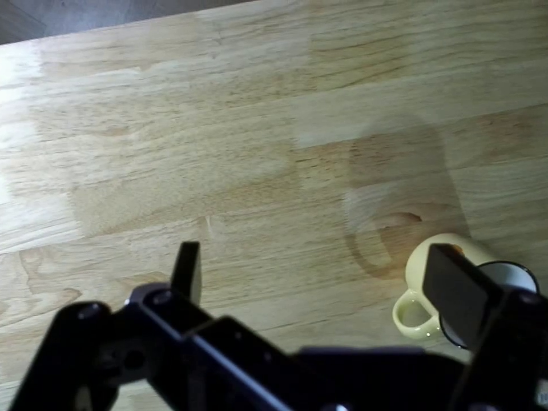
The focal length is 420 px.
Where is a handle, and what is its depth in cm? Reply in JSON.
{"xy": [426, 330], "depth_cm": 40.8}
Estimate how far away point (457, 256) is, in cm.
14.4
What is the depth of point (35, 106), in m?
0.383
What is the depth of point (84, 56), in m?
0.373
